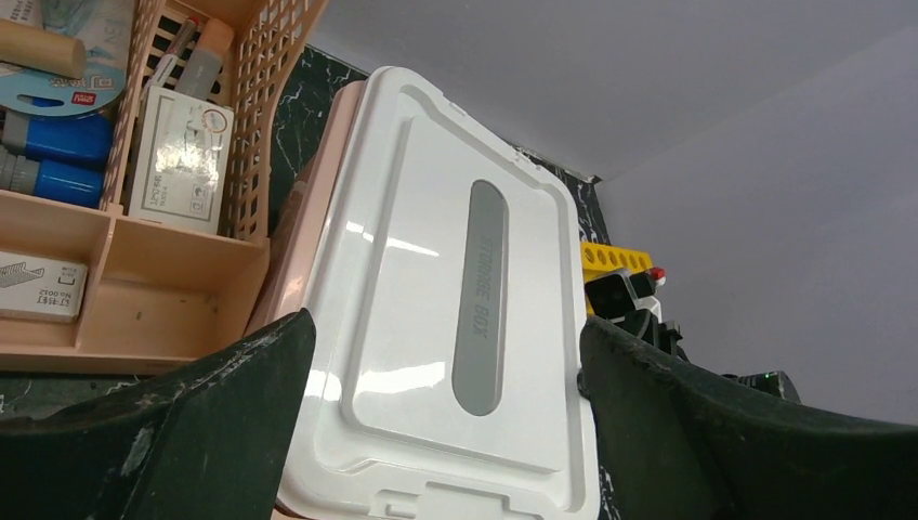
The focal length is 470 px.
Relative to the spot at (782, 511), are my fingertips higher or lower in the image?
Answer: higher
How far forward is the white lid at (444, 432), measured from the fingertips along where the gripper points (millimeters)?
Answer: 14
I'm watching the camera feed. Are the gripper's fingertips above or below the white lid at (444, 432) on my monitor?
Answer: above
